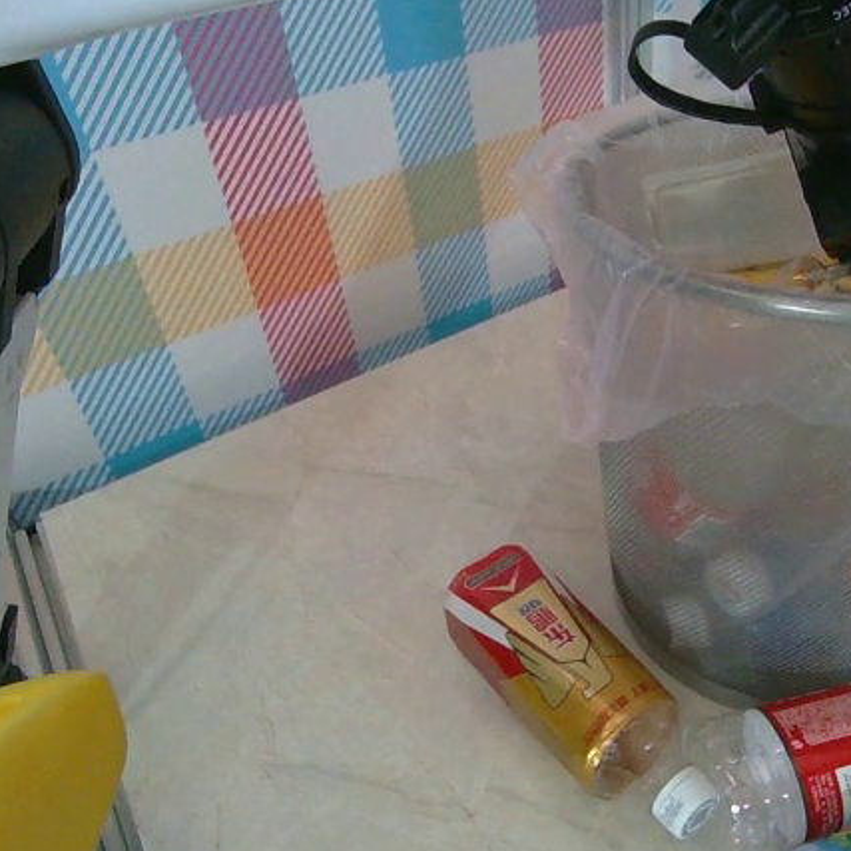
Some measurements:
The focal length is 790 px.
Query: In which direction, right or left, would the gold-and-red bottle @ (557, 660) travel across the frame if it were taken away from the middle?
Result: right
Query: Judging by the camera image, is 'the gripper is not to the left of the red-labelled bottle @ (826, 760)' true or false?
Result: false
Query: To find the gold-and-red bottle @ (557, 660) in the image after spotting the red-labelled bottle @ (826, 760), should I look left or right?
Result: left
